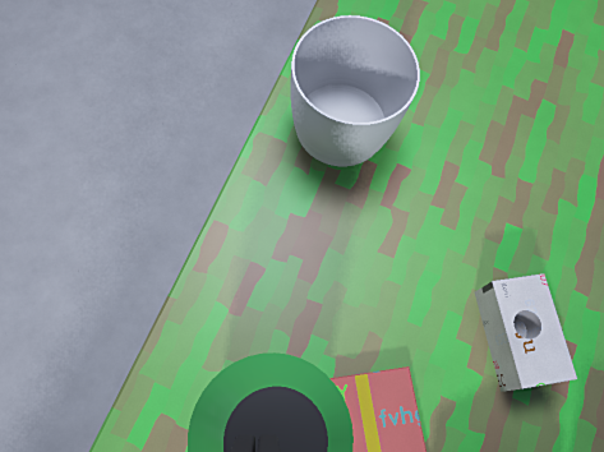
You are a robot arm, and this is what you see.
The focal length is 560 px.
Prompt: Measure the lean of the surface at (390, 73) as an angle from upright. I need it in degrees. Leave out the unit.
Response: 5

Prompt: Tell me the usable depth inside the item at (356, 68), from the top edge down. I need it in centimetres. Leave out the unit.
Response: 6.6

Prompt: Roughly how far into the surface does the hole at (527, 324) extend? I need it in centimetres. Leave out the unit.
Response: 2.0

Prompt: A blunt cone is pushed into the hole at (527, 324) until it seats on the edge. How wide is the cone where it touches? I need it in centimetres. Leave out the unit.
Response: 1.7

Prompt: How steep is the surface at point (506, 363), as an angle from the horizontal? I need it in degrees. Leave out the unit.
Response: 90

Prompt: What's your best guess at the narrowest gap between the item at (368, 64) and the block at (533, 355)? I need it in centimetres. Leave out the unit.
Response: 11.2

